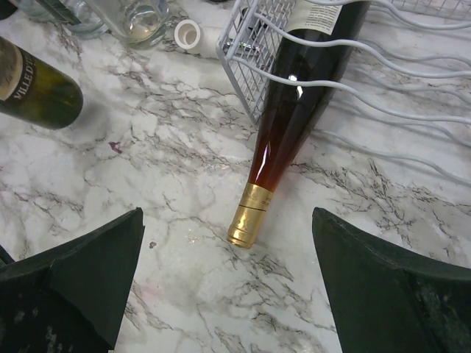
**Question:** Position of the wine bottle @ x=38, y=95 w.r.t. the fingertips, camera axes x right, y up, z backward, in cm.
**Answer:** (-21.1, 11.0, -16.1)

